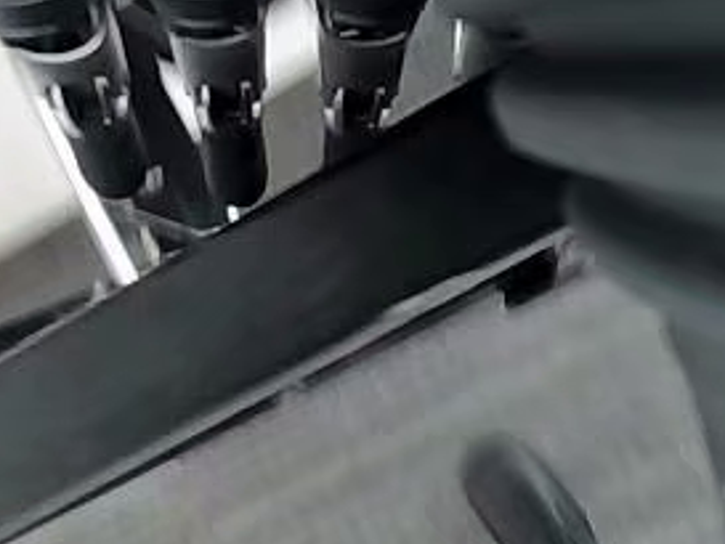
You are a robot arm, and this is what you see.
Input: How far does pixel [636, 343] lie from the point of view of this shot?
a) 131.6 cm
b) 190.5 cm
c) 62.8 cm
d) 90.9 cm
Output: c) 62.8 cm
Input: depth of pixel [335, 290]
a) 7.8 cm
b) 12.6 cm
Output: b) 12.6 cm
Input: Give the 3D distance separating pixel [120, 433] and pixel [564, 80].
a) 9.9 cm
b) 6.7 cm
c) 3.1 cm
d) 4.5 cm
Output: a) 9.9 cm
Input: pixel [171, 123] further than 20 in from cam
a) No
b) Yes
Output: a) No
